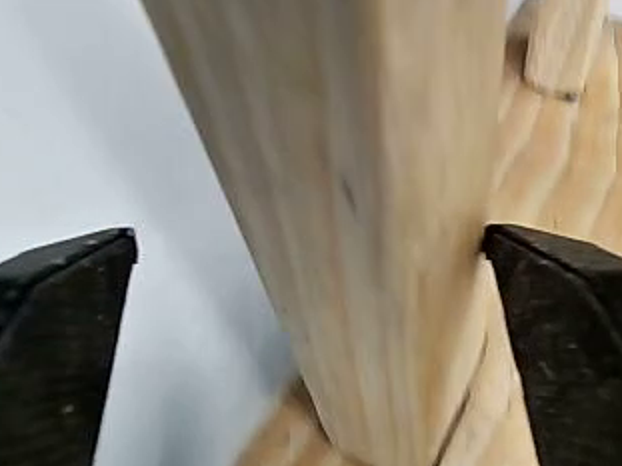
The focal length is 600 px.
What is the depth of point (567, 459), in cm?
7.2
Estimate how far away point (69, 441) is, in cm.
7.5
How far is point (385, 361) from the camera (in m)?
0.09
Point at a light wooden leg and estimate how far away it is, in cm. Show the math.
Position in the image: (563, 39)
Opposite edges: (537, 21), (601, 33)
Apparent size = √((601 − 537)² + (33 − 21)²) = 65 px
Actual size ≈ 2.2 cm
Distance from the camera = focal length × actual size / apparent size = 600 × 2.2 / 65 = 20.3 cm
